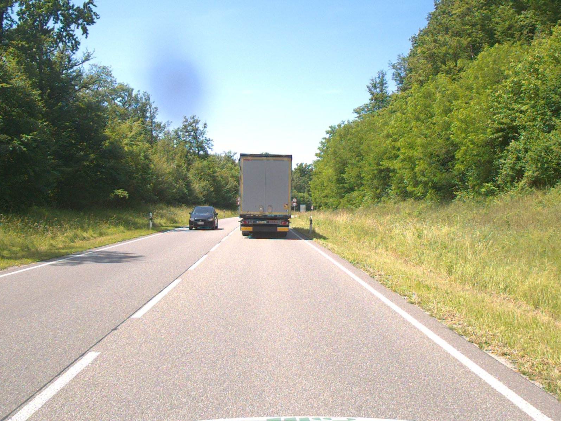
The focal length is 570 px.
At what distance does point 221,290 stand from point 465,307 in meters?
4.27

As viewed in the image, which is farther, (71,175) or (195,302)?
(71,175)

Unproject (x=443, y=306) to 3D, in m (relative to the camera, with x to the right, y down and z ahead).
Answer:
(2.53, 1.42, 8.78)

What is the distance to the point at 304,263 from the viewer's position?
1549cm

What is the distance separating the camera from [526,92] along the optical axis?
23201 millimetres

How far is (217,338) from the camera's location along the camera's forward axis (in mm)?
6592

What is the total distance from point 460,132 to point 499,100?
83.4 inches

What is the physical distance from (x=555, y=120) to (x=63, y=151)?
102ft

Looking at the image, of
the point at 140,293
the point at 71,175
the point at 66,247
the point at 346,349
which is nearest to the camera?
the point at 346,349

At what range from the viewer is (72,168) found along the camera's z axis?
37.6 m

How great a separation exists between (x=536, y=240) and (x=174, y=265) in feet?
30.5

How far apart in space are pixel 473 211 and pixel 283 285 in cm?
1348

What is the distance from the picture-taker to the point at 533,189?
730 inches

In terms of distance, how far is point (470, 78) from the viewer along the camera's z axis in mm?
29126

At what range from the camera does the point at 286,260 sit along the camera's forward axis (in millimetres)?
16377

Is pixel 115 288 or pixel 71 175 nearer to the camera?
pixel 115 288

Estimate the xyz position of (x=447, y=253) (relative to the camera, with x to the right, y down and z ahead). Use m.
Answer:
(3.97, 0.99, 13.51)

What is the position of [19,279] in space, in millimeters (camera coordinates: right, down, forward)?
(-5326, 1349, 11559)

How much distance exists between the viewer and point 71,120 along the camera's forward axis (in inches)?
1573

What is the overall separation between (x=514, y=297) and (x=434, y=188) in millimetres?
23843

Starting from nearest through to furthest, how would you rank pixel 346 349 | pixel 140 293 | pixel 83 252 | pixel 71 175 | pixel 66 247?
pixel 346 349 < pixel 140 293 < pixel 83 252 < pixel 66 247 < pixel 71 175

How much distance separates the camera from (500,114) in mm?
23453

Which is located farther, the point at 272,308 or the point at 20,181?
the point at 20,181
